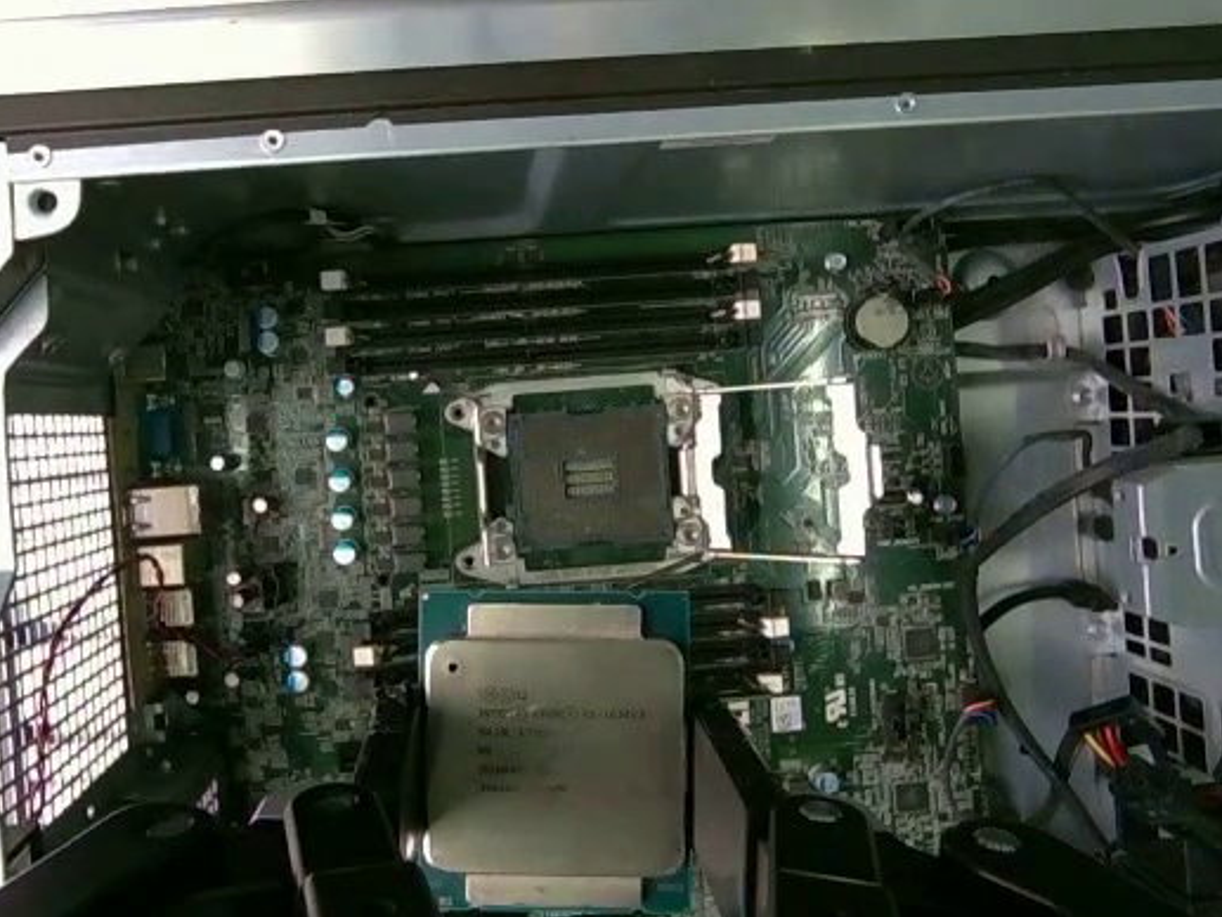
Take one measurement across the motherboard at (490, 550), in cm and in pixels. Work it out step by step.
True size ≈ 28.6 cm
Edge pixels: (159, 564), (962, 532)
Apparent size = √((962 - 159)² + (564 - 532)²) = 804 px
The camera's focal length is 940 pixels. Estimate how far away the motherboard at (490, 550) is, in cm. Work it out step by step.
Distance = focal length × true size / apparent size = 940 × 28.6 / 804 = 33.4 cm
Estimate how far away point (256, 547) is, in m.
0.346
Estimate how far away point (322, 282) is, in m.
0.330
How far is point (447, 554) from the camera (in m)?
0.349
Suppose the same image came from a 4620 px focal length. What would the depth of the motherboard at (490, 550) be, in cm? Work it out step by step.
Distance = focal length × true size / apparent size = 4620 × 28.6 / 804 = 164.3 cm
